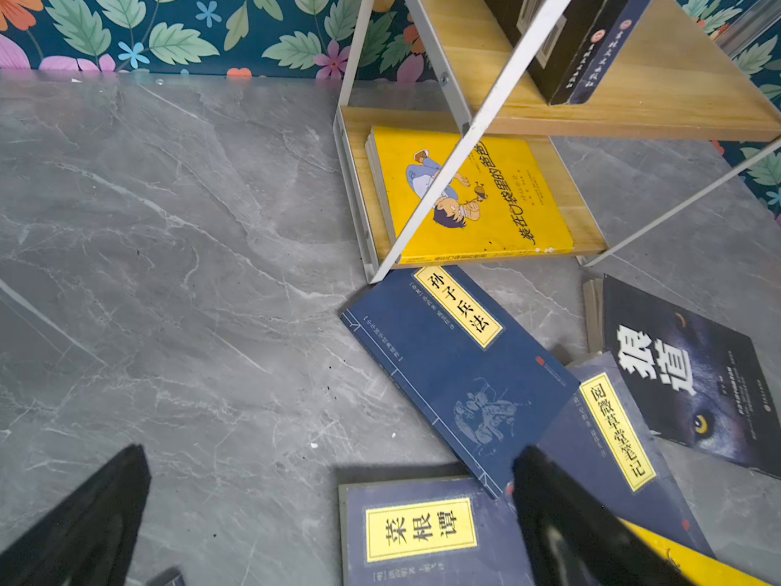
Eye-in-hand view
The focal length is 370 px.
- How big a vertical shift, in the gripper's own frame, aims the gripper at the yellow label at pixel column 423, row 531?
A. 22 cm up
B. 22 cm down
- B.
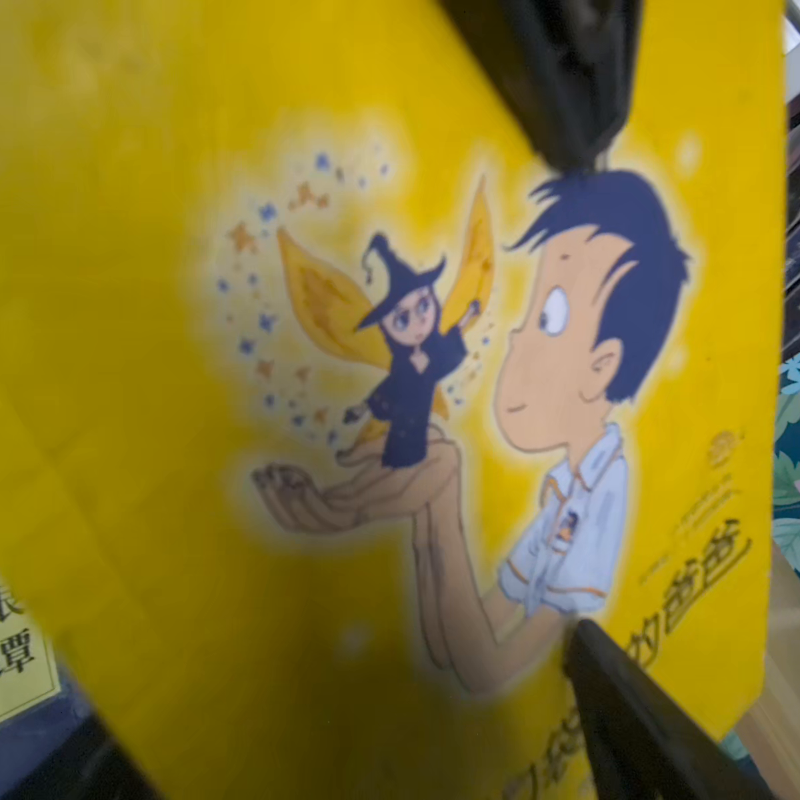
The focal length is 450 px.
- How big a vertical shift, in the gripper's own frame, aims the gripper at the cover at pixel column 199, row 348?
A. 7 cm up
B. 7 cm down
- A.
